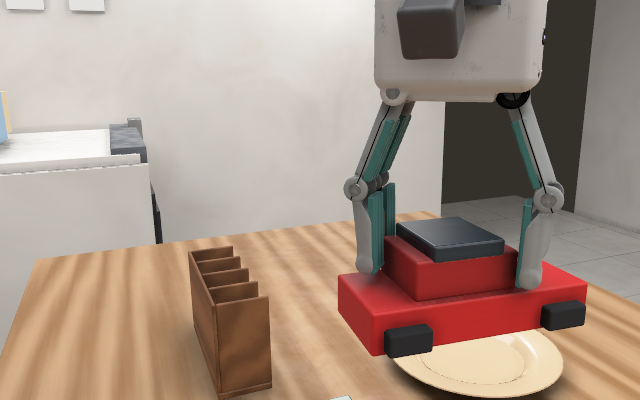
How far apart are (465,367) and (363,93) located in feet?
7.142

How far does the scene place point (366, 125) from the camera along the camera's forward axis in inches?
106.76

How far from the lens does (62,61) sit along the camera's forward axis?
7.082 ft

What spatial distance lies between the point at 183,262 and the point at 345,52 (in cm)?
185.0

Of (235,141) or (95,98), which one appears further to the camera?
(235,141)

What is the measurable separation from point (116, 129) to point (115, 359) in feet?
5.058

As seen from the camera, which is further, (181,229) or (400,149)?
(400,149)

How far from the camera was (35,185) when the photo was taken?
147.2 cm

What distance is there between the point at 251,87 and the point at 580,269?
2.055 m

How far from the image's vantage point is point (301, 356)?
0.652m

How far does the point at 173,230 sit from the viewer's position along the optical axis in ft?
8.120

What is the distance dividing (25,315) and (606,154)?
153.05 inches

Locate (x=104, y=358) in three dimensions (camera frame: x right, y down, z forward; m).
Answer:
(-0.264, 0.194, 0.654)

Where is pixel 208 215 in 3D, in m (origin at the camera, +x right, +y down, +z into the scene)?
(-0.526, 0.073, 2.519)

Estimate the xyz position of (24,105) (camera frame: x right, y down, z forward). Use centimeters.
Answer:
(-118.6, -37.9, 214.5)

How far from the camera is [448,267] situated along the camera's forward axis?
0.969 feet

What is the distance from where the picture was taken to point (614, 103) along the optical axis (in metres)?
3.657

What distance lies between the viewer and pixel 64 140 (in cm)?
189.0

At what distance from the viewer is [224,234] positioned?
2569 millimetres

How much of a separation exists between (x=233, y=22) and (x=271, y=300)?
1.843m

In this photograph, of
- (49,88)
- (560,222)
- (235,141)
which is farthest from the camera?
(560,222)

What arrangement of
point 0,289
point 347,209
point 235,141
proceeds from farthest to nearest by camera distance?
1. point 347,209
2. point 235,141
3. point 0,289

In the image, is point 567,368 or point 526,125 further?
point 567,368
